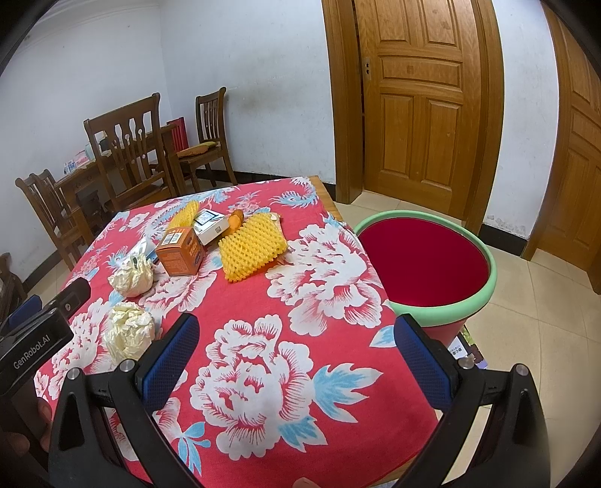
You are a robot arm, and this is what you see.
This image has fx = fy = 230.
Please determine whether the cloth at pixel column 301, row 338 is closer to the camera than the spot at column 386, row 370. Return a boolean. False
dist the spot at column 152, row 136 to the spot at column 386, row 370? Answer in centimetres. They're about 133 centimetres apart.
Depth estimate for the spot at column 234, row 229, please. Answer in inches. 13 inches, roughly.
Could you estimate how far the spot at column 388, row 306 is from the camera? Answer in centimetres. 22 centimetres, roughly.
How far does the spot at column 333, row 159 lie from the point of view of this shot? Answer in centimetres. Estimated at 143 centimetres.
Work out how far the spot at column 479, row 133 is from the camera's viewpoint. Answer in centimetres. Somewhere near 91 centimetres.
